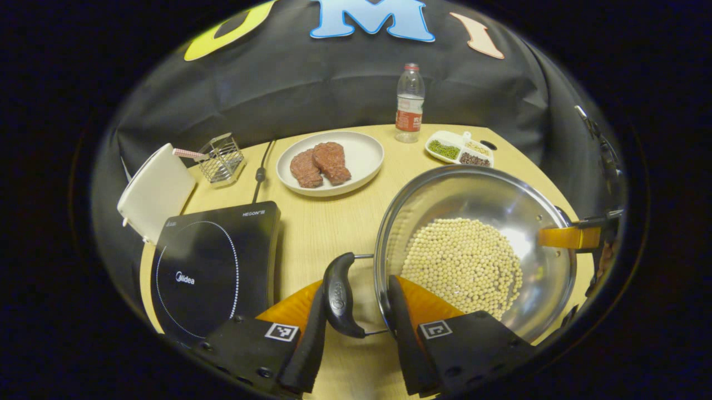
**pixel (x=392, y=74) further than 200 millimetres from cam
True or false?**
True

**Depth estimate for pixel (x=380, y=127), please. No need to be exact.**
Measured from the camera, pixel (x=380, y=127) is 442 millimetres away.

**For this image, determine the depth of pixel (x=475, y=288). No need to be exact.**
Seen from the camera, pixel (x=475, y=288) lies at a depth of 142 millimetres.

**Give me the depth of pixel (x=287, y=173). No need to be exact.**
The camera is separated from pixel (x=287, y=173) by 315 millimetres.

